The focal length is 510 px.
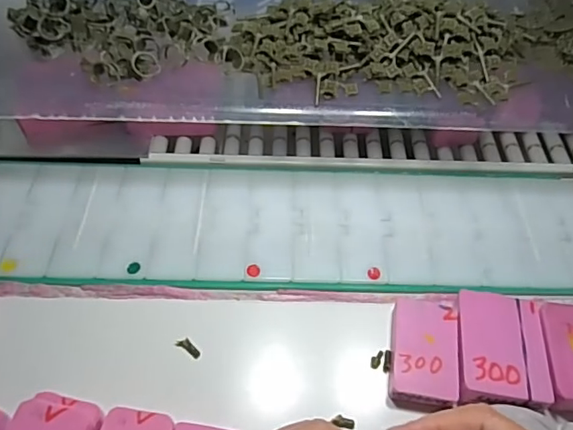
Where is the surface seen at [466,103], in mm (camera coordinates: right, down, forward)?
(142, -88, 390)

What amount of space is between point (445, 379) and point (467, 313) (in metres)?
0.05

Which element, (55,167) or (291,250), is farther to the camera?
(55,167)

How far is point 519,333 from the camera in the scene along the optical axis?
0.36m

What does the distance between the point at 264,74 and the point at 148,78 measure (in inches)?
3.54

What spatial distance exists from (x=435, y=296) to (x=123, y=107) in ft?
0.93

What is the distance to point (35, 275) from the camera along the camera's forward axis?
40.2 cm

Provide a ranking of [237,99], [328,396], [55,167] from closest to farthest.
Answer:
[237,99] < [55,167] < [328,396]

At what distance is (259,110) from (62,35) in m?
0.17

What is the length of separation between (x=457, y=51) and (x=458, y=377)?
0.25m

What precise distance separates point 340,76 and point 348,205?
0.370 feet

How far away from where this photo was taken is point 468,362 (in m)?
0.35

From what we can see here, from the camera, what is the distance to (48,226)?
42.5 cm

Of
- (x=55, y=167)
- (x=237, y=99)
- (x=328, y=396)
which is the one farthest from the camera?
(x=328, y=396)

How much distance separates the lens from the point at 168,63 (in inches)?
15.64

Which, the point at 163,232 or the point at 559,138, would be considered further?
the point at 559,138

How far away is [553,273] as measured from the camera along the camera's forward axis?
1.342 feet

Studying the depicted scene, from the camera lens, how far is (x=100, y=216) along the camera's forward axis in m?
0.43

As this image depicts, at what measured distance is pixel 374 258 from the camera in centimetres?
41.4

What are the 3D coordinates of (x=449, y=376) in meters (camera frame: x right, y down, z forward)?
(0.112, 0.110, 0.349)

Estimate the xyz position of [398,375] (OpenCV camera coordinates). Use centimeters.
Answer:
(7.7, 10.9, 35.1)

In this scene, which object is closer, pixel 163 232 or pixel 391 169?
pixel 163 232

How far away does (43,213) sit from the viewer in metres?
0.43
